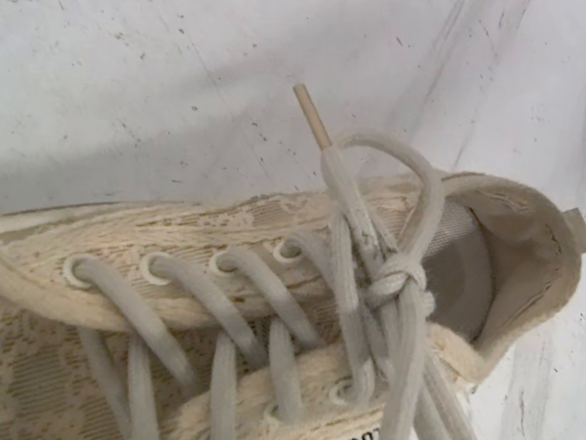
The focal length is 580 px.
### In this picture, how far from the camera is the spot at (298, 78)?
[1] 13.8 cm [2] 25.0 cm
2

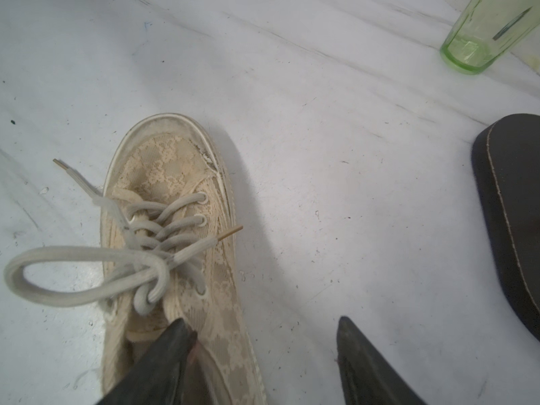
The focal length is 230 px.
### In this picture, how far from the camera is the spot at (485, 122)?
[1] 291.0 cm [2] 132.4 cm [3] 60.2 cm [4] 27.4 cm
4

